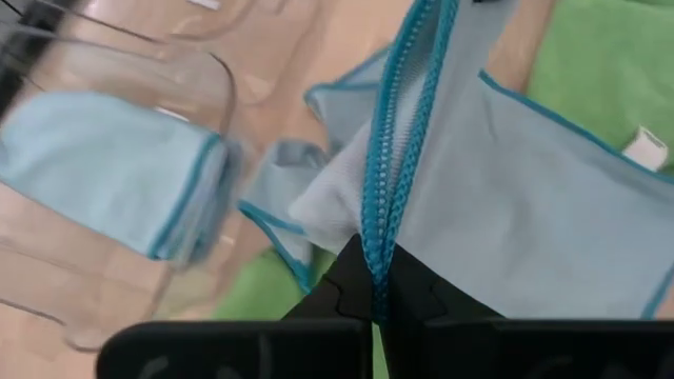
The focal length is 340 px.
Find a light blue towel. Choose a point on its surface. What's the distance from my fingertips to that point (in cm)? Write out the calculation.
Where the fingertips would meet: pixel (371, 252), depth ≈ 11.0 cm
Light blue towel: pixel (132, 170), depth ≈ 26.1 cm
Ahead = object depth − fingertip depth = 26.1 − 11.0 = 15.1 cm
Right of the fingertips ≈ -17.1 cm
Down from the fingertips ≈ -3.7 cm
Total distance = √(ahead² + right² + down²) = √(15.1² + (-17.1)² + (-3.7)²) = 23.1 cm
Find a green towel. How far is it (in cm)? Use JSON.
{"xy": [602, 73], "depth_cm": 26.6}
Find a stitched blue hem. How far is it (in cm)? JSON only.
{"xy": [187, 193], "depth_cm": 26.1}
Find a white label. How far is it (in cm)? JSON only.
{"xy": [647, 151], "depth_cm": 25.4}
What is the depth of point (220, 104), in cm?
29.5
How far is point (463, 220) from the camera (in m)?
0.264
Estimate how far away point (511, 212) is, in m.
0.262
